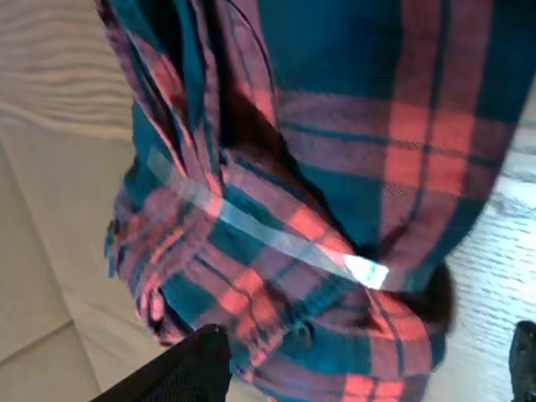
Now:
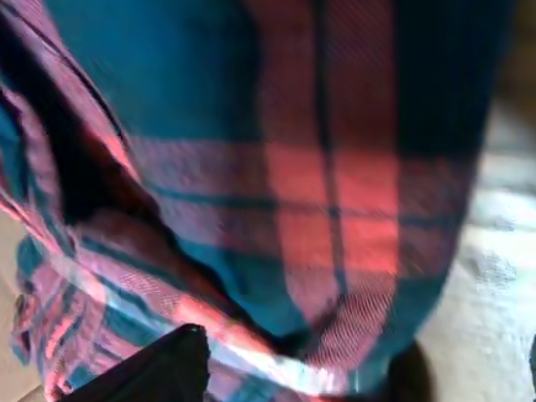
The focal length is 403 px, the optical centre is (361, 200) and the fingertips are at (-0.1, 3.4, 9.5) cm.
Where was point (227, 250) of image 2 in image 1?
[343, 174]
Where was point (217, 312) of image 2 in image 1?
[321, 221]
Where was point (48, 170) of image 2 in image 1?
[216, 108]
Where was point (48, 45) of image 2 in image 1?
[246, 22]
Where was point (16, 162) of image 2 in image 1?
[197, 100]
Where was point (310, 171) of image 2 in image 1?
[418, 122]
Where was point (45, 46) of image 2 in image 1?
[243, 23]
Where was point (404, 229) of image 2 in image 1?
[470, 164]
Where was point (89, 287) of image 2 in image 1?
[206, 204]
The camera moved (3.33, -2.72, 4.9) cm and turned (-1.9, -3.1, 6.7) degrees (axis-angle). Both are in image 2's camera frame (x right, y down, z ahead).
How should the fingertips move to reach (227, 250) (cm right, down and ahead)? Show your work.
Same point in image 1: (343, 174)
Lens distortion: small
Without the rotation = (343, 174) rotated by (1.9, 3.1, -6.7) degrees = (361, 162)
Shift in x = 361 − 227 = 134 px
Pixels from centre = 361 − 361 = 0 px
Depth = (focal length × move right − pixels from centre × move ahead) ÷ shift = (403 × 3.33 − 0 × 4.9) ÷ 134 = (1341.99 − 0) ÷ 134 = 1341.99 ÷ 134 = 10.0 cm
Right of the camera = (x − centre x) × depth ÷ focal length = (227 − 361) × 10.0 ÷ 403 = -3.3 cm
Down from the camera = (y − centre y) × depth ÷ focal length = (250 − 200) × 10.0 ÷ 403 = 1.2 cm
From the fingertips = (right, down, depth) − fingertips = (-3.3, 1.2, 10.0) − (-0.1, 3.4, 9.5) = (-3.2, -2.2, 0.5) cm
Between the fingers? maybe
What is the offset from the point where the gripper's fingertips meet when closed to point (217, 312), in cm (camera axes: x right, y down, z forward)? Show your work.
Same point in image 1: (321, 221)
Lens distortion: small
Without the rotation = (321, 221) rotated by (1.9, 3.1, -6.7) degrees = (345, 211)
Shift in x = 345 − 217 = 128 px
Pixels from centre = 345 − 361 = -16 px
Depth = (focal length × move right − pixels from centre × move ahead) ÷ shift = (403 × 3.33 − (-16) × 4.9) ÷ 128 = (1341.99 − (-78.4)) ÷ 128 = 1420.39 ÷ 128 = 11.1 cm
Right of the camera = (x − centre x) × depth ÷ focal length = (217 − 361) × 11.1 ÷ 403 = -4.0 cm
Down from the camera = (y − centre y) × depth ÷ focal length = (312 − 200) × 11.1 ÷ 403 = 3.1 cm
From the fingertips = (right, down, depth) − fingertips = (-4.0, 3.1, 11.1) − (-0.1, 3.4, 9.5) = (-3.9, -0.3, 1.6) cm
Between the fingers? no
